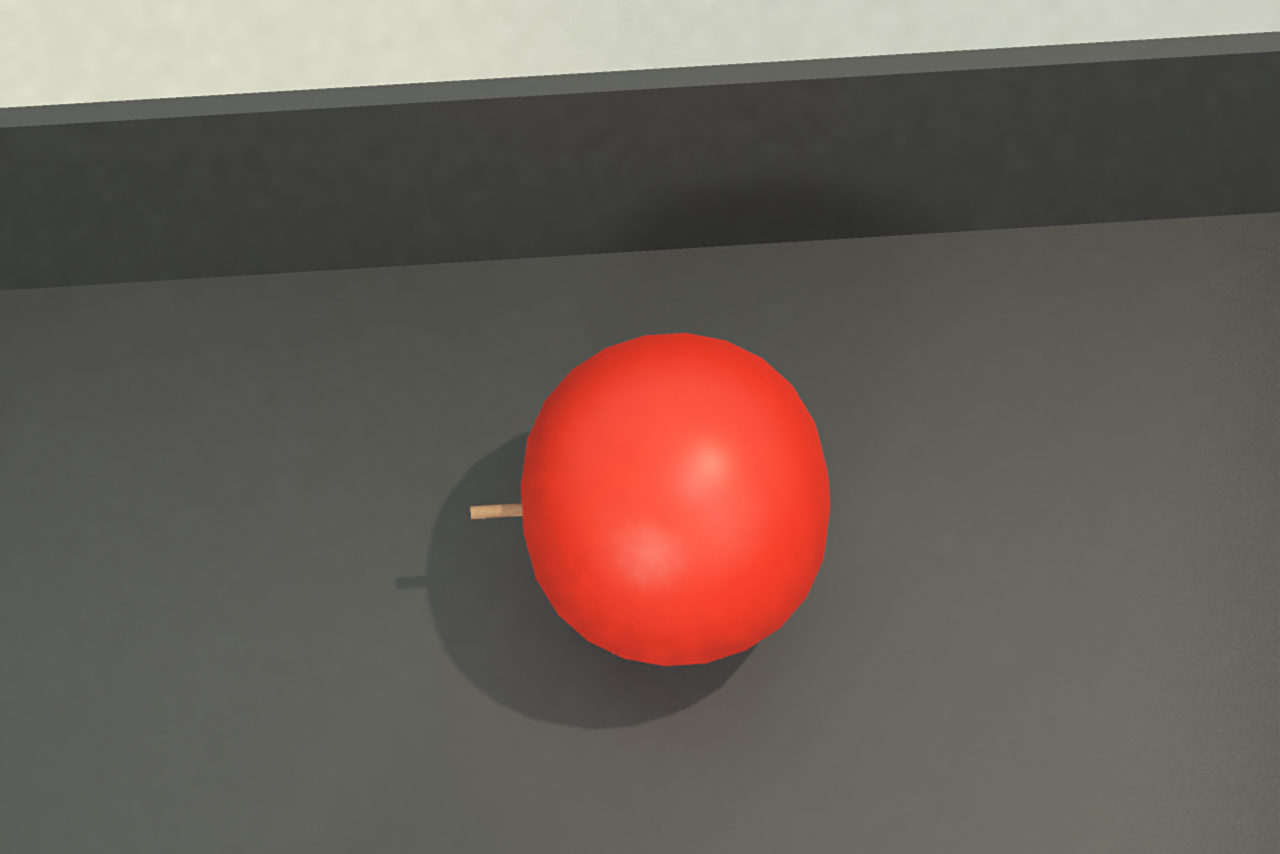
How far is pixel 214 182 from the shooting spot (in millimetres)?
834

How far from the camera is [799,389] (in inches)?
34.02

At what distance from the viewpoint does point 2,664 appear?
839 mm

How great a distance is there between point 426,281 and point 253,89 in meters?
1.081

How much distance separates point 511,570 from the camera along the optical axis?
84.8cm

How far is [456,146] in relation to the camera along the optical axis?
2.715 feet

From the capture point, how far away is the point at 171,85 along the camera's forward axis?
6.361 feet

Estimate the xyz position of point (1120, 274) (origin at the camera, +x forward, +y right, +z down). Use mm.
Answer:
(875, 102, -32)

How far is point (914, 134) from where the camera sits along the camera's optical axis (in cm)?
83.7

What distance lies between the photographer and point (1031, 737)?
32.82 inches

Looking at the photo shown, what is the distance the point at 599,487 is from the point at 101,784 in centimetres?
12.3

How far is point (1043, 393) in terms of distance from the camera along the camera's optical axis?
0.864 metres

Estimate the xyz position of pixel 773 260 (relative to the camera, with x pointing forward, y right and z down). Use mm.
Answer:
(876, 28, -35)

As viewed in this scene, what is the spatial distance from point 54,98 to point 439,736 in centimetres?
114.8

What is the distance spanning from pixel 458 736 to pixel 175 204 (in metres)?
0.122

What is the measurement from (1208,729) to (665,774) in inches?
4.33

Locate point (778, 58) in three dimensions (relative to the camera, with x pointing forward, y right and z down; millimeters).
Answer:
(1947, 65, -173)

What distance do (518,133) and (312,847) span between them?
14.8 cm
